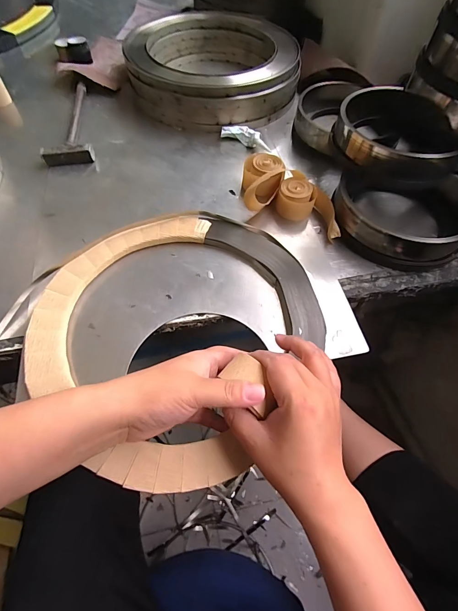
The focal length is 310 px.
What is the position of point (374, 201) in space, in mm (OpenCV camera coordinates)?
(228, -163, 483)

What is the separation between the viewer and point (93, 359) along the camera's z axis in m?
0.332

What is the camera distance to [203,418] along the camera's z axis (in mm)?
305

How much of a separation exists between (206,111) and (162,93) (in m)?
0.078

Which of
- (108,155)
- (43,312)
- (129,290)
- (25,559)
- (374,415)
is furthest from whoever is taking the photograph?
(374,415)

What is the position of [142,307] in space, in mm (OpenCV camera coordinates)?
(-99, 2, 360)

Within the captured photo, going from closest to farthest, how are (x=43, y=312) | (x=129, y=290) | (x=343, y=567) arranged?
(x=343, y=567) → (x=43, y=312) → (x=129, y=290)

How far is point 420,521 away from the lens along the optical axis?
342mm

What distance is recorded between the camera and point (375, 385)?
100.5 centimetres

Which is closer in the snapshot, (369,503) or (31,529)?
(369,503)

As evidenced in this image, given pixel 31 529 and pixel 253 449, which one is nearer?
pixel 253 449

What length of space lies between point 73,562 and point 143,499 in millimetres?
563

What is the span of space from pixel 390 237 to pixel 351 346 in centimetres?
16.8

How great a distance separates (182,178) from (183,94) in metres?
0.147

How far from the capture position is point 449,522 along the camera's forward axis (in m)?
0.320

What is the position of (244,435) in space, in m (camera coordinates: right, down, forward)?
(0.013, 0.105, 0.254)

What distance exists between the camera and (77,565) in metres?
0.385

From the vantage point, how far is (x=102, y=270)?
1.248 feet

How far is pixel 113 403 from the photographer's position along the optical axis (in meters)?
0.230

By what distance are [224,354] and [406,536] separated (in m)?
0.297

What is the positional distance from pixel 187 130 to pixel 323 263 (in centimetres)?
35.6

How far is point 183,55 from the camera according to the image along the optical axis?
0.674 m

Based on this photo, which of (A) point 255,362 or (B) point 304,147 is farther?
(B) point 304,147
